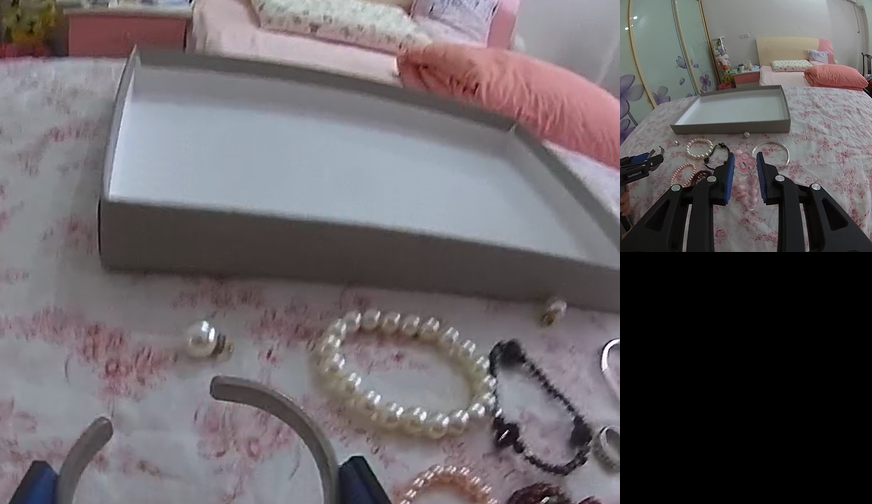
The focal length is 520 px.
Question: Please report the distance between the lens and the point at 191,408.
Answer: 164 mm

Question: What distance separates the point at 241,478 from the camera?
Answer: 149 mm

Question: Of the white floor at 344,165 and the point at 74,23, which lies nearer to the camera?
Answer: the white floor at 344,165

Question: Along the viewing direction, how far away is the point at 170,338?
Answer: 186 mm

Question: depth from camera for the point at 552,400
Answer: 217 mm

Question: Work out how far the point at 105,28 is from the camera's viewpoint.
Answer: 1703 mm

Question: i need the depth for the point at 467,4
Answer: 2085 mm

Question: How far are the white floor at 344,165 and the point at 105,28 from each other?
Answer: 1745 mm

